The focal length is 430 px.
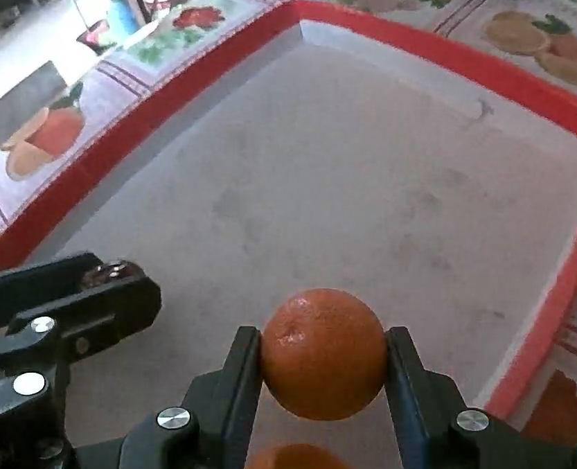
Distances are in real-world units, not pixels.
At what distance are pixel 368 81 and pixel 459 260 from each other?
0.367 feet

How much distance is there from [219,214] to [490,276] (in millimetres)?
114

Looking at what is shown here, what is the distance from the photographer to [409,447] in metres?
0.08

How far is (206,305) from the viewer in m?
0.16

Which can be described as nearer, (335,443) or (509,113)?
(335,443)

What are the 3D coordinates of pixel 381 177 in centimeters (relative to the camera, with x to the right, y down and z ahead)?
(3.9, -2.5, 17.8)

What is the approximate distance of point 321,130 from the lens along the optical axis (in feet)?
0.65

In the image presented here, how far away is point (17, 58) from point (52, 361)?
9.915ft

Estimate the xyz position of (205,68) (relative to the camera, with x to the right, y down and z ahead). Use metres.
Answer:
(-0.046, -0.089, 0.215)

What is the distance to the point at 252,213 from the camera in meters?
0.18

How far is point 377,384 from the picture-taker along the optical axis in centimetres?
10.1

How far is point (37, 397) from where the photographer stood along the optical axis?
0.07 metres

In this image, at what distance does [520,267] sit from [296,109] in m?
0.13

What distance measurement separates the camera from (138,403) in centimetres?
14.4

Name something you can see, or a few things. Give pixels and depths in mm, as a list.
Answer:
- round orange mandarin (323, 363): 97 mm

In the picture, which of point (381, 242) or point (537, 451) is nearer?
point (537, 451)

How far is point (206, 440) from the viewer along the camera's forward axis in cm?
7.5

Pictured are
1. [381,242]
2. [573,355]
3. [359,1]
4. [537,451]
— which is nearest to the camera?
[537,451]
